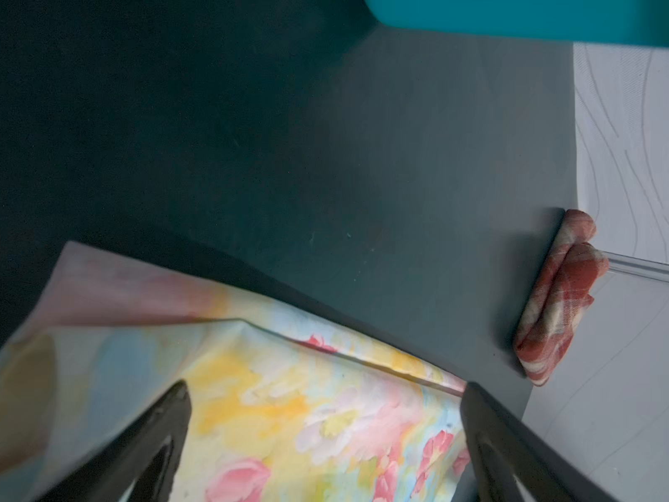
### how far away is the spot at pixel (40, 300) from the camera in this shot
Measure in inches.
About 2.6 in.

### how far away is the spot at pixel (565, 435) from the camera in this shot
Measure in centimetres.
About 58.8 cm.

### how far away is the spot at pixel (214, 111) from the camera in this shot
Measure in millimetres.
About 84 mm.

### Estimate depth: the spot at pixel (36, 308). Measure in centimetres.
About 6.5 cm.

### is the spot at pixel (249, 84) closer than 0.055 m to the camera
No.

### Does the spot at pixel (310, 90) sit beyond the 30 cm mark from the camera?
No.

